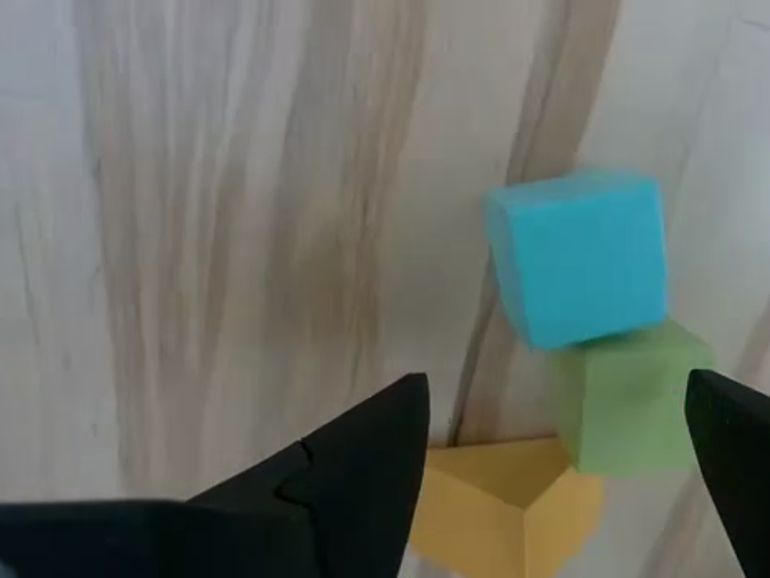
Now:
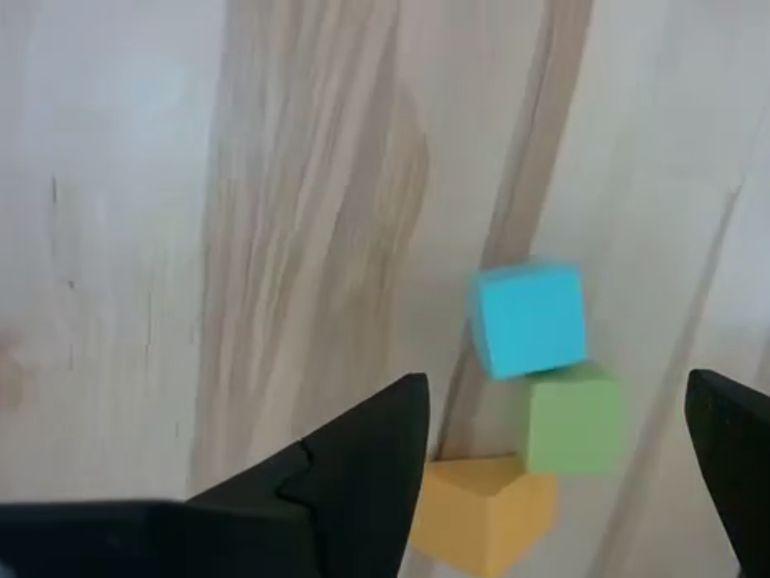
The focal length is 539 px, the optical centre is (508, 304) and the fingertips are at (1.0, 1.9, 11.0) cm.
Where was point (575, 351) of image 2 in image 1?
[648, 306]
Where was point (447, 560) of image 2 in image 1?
out of view
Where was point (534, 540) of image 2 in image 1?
[579, 547]
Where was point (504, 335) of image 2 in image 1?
[547, 286]
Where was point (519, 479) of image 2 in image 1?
[559, 480]
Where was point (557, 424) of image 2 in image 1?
[616, 408]
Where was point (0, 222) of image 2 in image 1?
out of view
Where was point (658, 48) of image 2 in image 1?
out of view
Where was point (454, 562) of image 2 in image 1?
out of view
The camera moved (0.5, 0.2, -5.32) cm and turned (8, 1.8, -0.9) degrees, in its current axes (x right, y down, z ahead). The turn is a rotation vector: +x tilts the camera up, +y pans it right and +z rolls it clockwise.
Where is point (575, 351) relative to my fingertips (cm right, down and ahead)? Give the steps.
Same point in image 1: (648, 306)
Lens distortion: small
Corrected for the turn = (648, 306) rotated by (-8, -1.8, 0.9) degrees = (631, 384)
Parallax in x = 631 − 575 = 56 px
Pixels from centre = 631 − 508 = 123 px
Depth = (focal length × move right − pixels from centre × move ahead) / parallax = (539 × 0.5 − 123 × (-5.32)) / 56 = (269.5 − (-654.36)) / 56 = 923.86 / 56 = 16.5 cm
Right of the camera = (x − centre x) × depth / focal length = (575 − 508) × 16.5 / 539 = 2.1 cm
Down from the camera = (y − centre y) × depth / focal length = (351 − 304) × 16.5 / 539 = 1.4 cm
Offset = (right, down, depth) − fingertips = (2.1, 1.4, 16.5) − (1.0, 1.9, 11.0) = (1.1, -0.5, 5.5) cm
Between the fingers? no
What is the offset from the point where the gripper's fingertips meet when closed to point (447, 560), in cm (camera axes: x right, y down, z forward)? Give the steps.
Same point in image 1: out of view, so can't triangulate
Estimated depth ≈ 17.4 cm
Right of the camera = (x − centre x) × depth / focal length = (447 − 508) × 17.4 / 539 = -2.0 cm
Down from the camera = (y − centre y) × depth / focal length = (560 − 304) × 17.4 / 539 = 8.3 cm
Offset = (right, down, depth) − fingertips = (-2.0, 8.3, 17.4) − (1.0, 1.9, 11.0) = (-3.0, 6.4, 6.4) cm
Between the fingers? no
